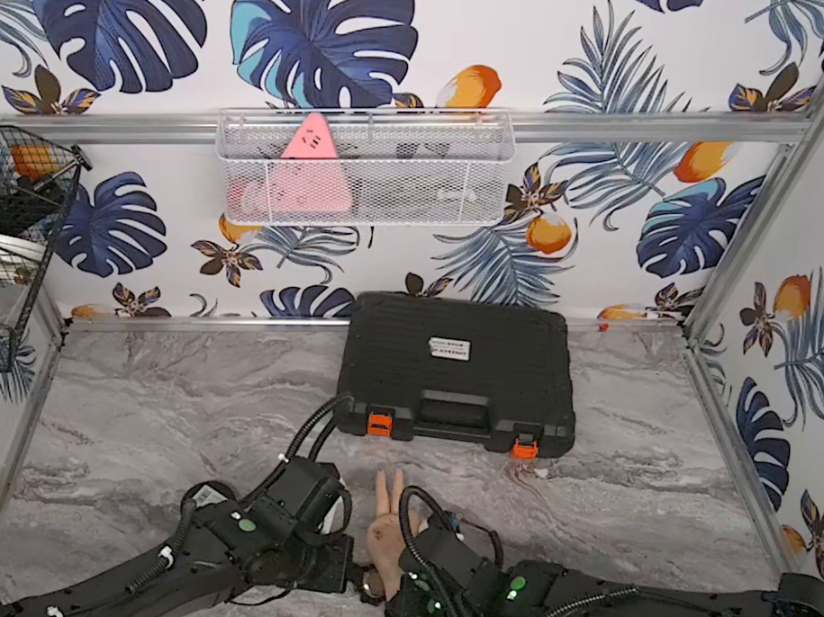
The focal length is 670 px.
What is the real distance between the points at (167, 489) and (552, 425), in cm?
59.1
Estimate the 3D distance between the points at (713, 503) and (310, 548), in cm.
66.4
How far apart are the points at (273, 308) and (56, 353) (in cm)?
41.3
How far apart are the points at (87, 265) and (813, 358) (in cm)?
116.4
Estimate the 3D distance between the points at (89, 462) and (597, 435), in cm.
81.6
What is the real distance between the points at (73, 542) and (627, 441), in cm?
86.6
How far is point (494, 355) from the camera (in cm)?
109.5
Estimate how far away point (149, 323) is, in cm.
129.5
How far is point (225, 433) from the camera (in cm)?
109.0
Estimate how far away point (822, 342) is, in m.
0.94
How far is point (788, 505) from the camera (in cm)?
102.6
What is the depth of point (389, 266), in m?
1.19
